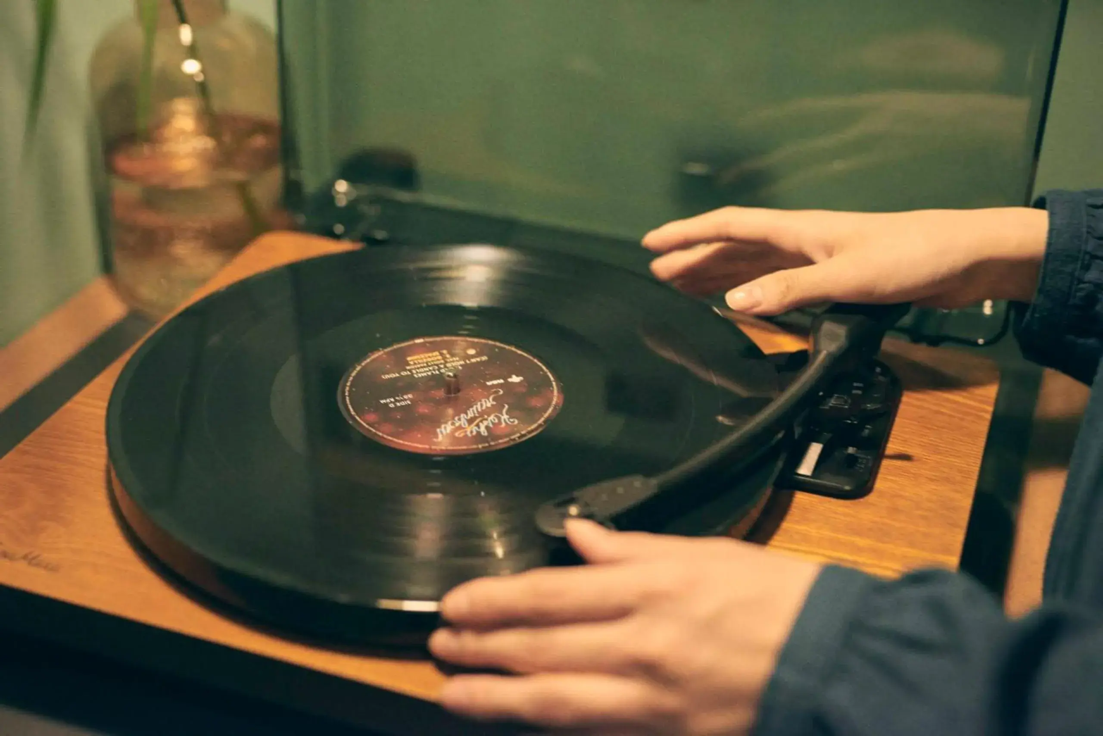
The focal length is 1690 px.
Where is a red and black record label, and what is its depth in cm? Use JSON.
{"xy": [449, 396], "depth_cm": 75.5}
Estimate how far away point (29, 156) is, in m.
0.928
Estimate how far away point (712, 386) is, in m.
0.747
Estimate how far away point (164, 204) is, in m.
0.937
